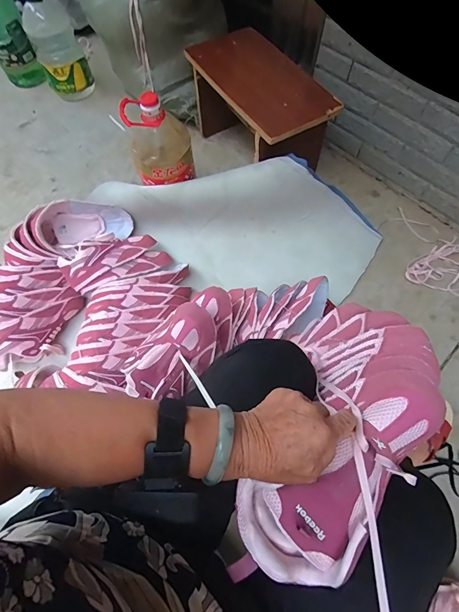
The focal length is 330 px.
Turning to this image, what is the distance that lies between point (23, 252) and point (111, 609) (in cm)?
85.9

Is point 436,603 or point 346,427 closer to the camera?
point 346,427

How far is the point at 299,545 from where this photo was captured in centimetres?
30.8

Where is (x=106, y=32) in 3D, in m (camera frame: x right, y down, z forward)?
(-0.401, -0.897, 1.086)

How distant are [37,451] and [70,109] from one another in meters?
1.429

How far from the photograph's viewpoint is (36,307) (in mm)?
818

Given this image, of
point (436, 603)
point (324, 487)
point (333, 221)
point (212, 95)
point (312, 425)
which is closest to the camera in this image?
point (312, 425)

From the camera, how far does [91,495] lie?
327 mm

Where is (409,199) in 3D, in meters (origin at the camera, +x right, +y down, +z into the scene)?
(0.568, -0.337, 1.044)

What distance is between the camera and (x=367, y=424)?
0.328 m

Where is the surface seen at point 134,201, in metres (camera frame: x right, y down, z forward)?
(-0.264, -0.290, 0.918)

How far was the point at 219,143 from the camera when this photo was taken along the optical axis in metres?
1.181

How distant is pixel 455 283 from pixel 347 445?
814 mm

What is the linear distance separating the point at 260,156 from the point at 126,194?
37.9 centimetres

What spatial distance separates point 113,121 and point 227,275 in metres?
0.753

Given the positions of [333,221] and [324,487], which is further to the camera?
[333,221]

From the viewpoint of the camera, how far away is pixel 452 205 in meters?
0.967

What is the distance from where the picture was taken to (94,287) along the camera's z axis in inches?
32.70

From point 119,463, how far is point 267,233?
814 mm

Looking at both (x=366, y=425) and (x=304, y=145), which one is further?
(x=304, y=145)

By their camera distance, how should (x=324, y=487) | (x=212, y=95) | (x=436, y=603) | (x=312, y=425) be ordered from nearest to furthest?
1. (x=312, y=425)
2. (x=324, y=487)
3. (x=436, y=603)
4. (x=212, y=95)

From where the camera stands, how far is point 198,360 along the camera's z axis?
65.4 centimetres

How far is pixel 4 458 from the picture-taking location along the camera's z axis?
0.222 meters
